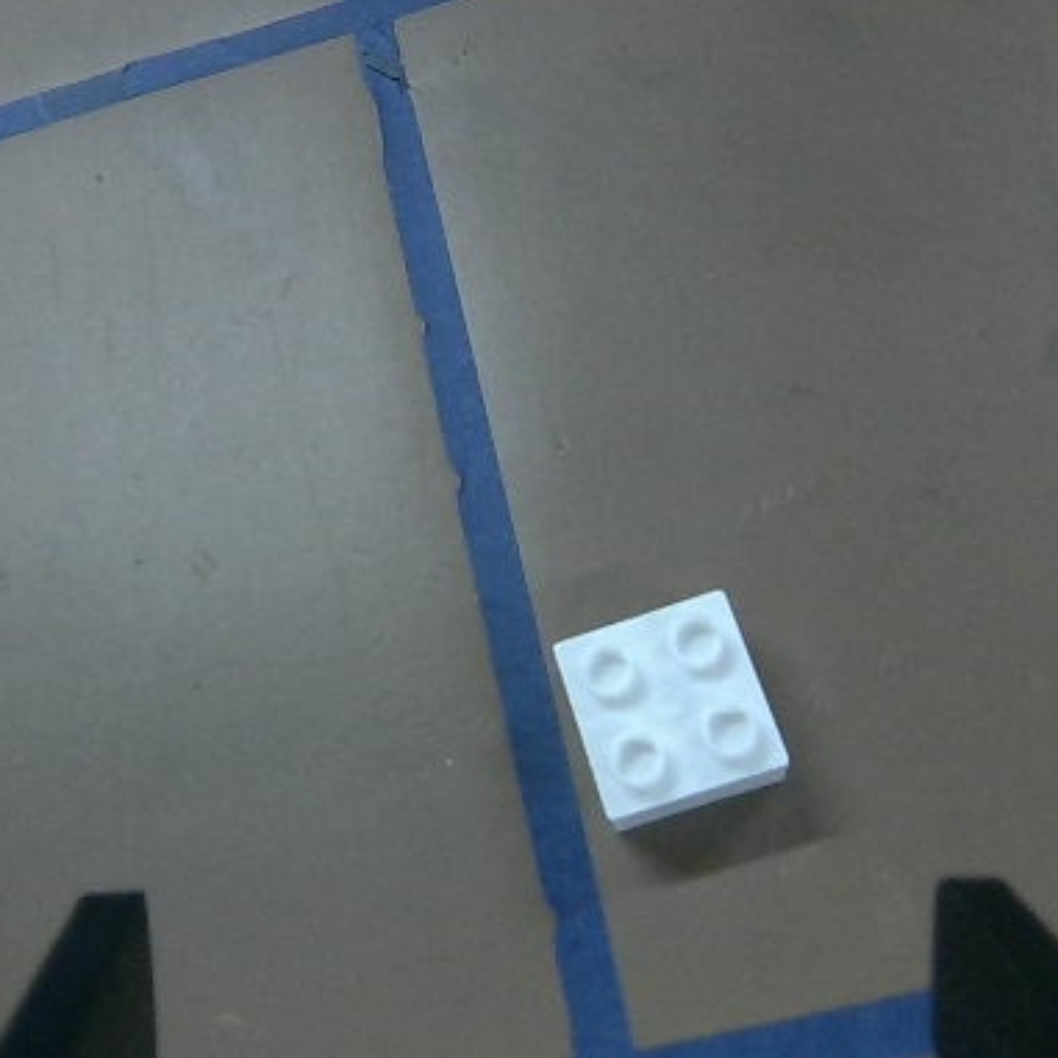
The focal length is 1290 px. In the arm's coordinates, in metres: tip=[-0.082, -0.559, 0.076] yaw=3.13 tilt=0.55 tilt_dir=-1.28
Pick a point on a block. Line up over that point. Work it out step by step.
Block: pixel (670, 706)
Spot straight below the gripper: (588, 950)
Gap right in the picture ≈ 0.019 m
Gap up in the picture ≈ 0.037 m
Picture right, in the arm's axes = (cos(yaw), sin(yaw)) = (cos(3.13), sin(3.13)) = (-1.000, 0.012)
Picture up, in the arm's axes = (-sin(yaw), cos(yaw)) = (-0.012, -1.000)
Move = gap right × picture right + gap up × picture up = 0.019 × (-1.000, 0.012) + 0.037 × (-0.012, -1.000) = (-0.019, -0.037) m
Goal = tip + move = (-0.082, -0.559) + (-0.019, -0.037) = (-0.101, -0.596) m
Distance to move = √((-0.019)² + (-0.037)²) = 0.042 m
Lined up already (within 0.02 m)? 0.042 ≥ 0.02, so no
